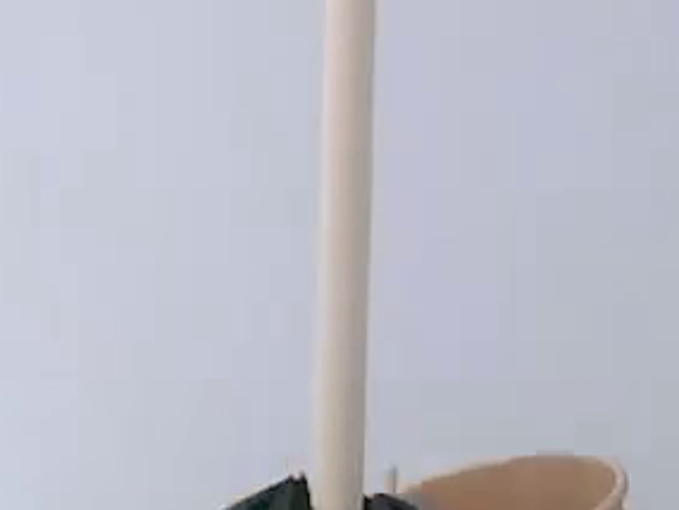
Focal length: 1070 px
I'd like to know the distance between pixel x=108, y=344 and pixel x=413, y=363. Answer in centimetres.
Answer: About 17.8 centimetres.
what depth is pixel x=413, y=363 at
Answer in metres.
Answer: About 0.526 metres.
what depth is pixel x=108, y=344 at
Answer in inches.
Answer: About 23.5 inches.
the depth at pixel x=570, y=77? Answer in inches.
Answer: About 18.6 inches.
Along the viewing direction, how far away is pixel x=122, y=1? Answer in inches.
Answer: About 21.7 inches.
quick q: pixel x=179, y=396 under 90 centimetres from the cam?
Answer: Yes.
